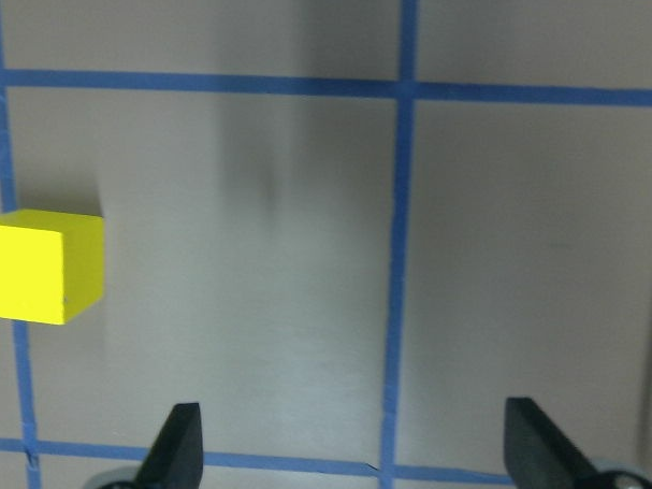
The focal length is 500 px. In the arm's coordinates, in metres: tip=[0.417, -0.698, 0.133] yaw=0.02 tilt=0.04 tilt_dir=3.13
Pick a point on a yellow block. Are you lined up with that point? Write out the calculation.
Yellow block: pixel (37, 260)
Spot straight below the gripper: (343, 300)
Gap right in the image ≈ -0.169 m
Gap up in the image ≈ 0.031 m
Image right, in the arm's axes = (cos(yaw), sin(yaw)) = (cos(0.02), sin(0.02)) = (1.000, 0.020)
Image up, in the arm's axes = (-sin(yaw), cos(yaw)) = (-0.020, 1.000)
Move = gap right * image right + gap up * image up = -0.169 * (1.000, 0.020) + 0.031 * (-0.020, 1.000) = (-0.170, 0.028) m
New position = tip + move = (0.417, -0.698) + (-0.170, 0.028) = (0.247, -0.670) m
Distance to move = sqrt((-0.170)^2 + 0.028^2) = 0.172 m
Lined up (within 0.02 m)? 0.172 >= 0.02, so no
